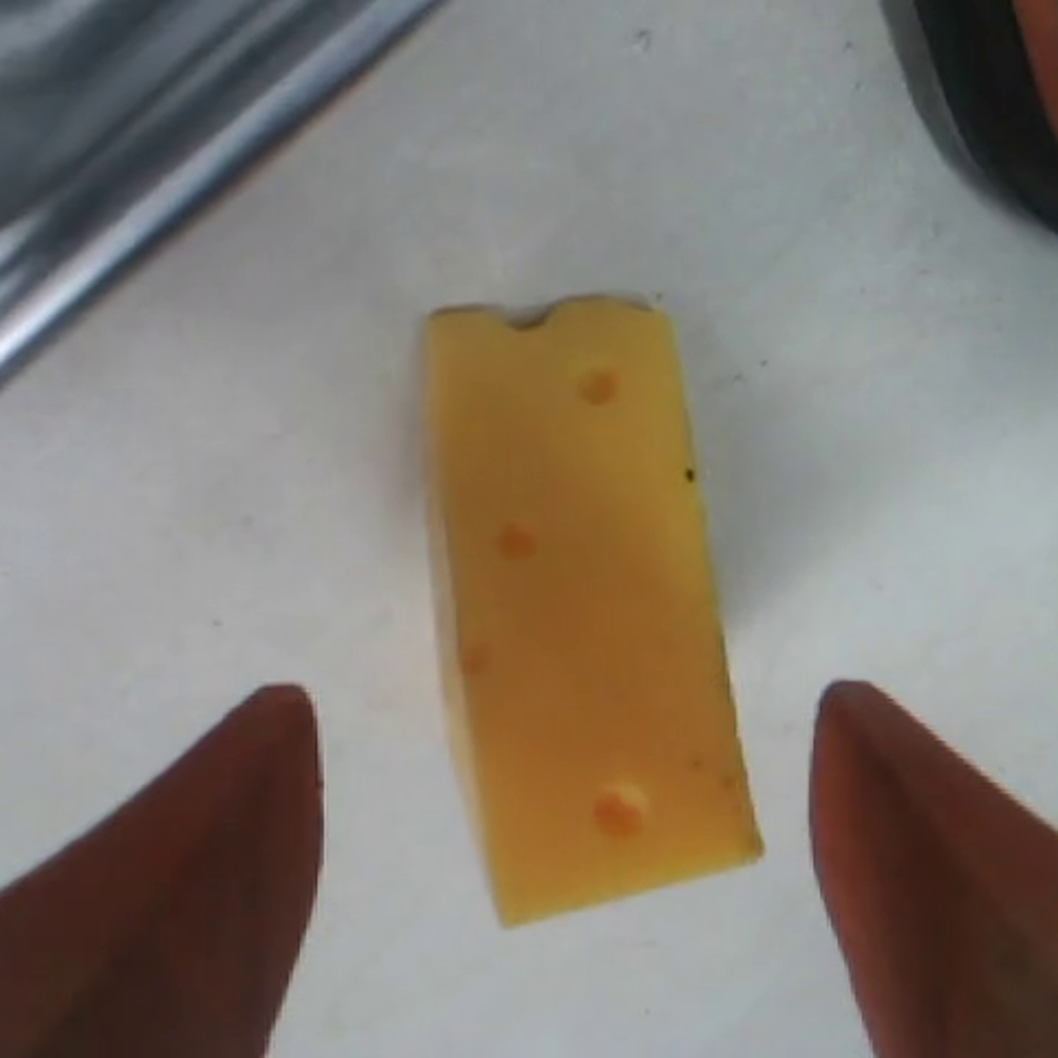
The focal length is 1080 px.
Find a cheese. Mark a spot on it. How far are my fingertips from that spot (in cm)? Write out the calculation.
Where the fingertips would meet: pixel (568, 769), depth ≈ 12.0 cm
Cheese: pixel (594, 732), depth ≈ 12.2 cm
Ahead = object depth - fingertip depth = 12.2 - 12.0 = 0.2 cm
Right of the fingertips ≈ 0.3 cm
Down from the fingertips ≈ -0.3 cm
Total distance = √(ahead² + right² + down²) = √(0.2² + 0.3² + (-0.3)²) = 0.5 cm
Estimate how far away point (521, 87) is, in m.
0.125
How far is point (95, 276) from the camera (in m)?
0.124
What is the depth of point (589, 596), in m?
0.125
